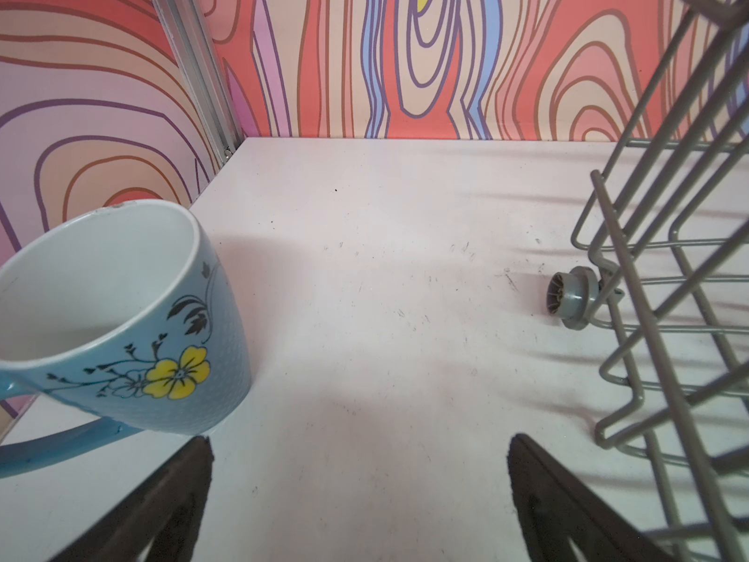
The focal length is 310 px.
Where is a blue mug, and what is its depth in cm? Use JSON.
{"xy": [140, 319], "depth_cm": 10.4}
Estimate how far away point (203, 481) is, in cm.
9.1
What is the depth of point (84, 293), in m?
0.155
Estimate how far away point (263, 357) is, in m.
0.210
